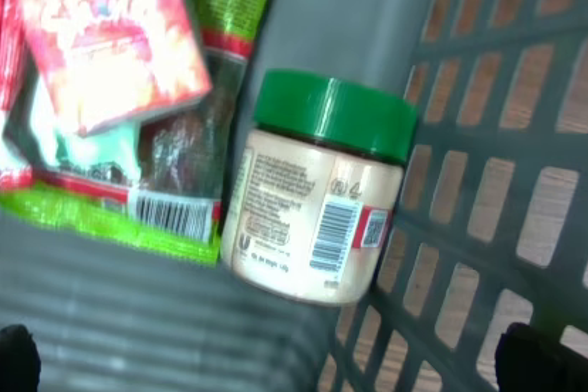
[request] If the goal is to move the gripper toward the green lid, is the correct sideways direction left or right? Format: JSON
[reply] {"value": "right"}
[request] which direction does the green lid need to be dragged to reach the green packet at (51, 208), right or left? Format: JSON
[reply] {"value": "left"}
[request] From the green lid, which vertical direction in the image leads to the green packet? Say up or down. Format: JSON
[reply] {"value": "down"}
